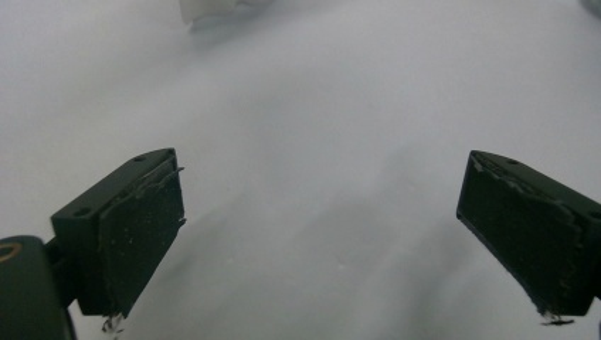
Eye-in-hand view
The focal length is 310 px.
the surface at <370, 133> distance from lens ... 13.7 cm.
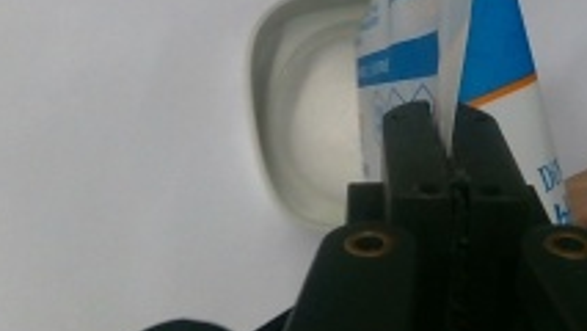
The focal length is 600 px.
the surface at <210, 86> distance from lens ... 28.2 cm.
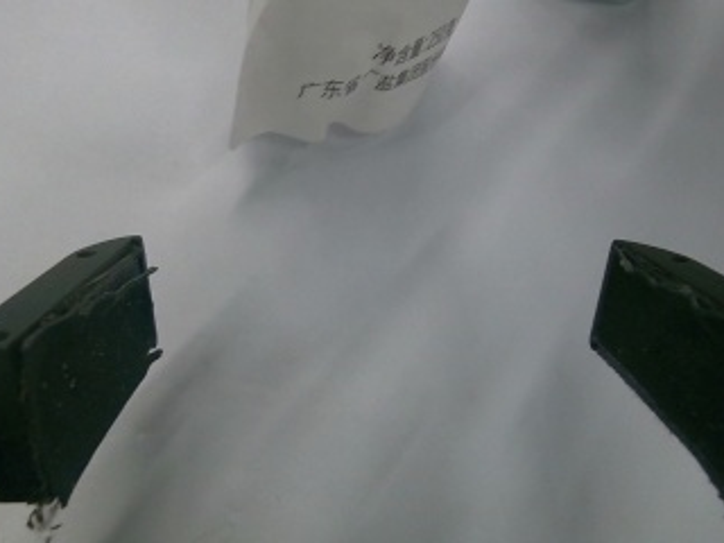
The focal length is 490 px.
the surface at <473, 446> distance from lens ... 12.2 cm.
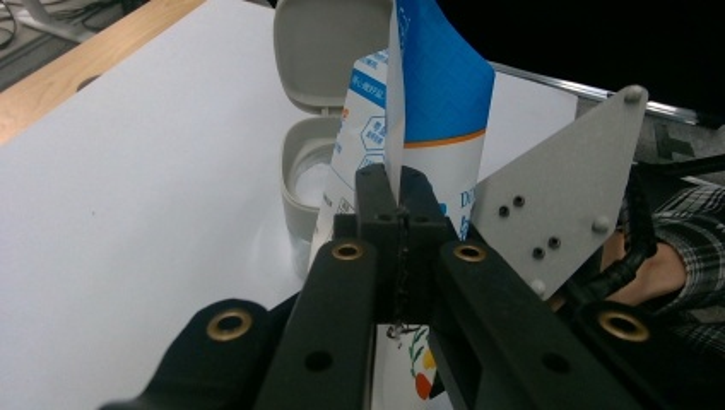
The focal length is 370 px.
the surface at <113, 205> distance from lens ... 31.3 cm.
